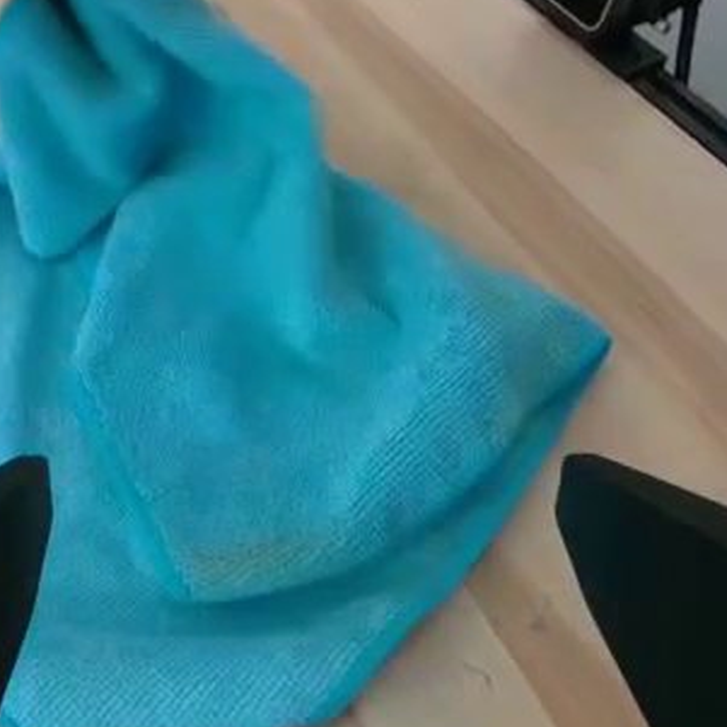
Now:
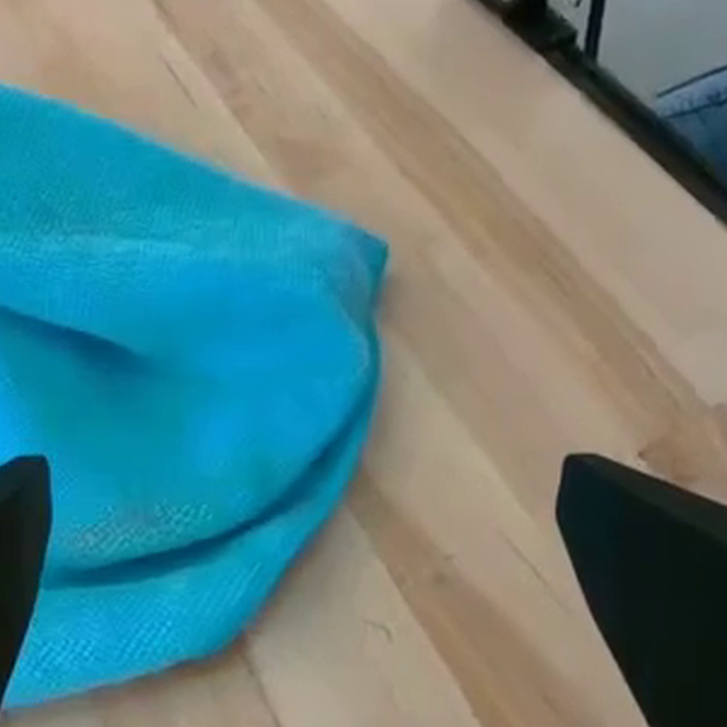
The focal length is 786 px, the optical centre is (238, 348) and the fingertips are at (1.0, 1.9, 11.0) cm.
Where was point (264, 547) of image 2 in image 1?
[372, 620]
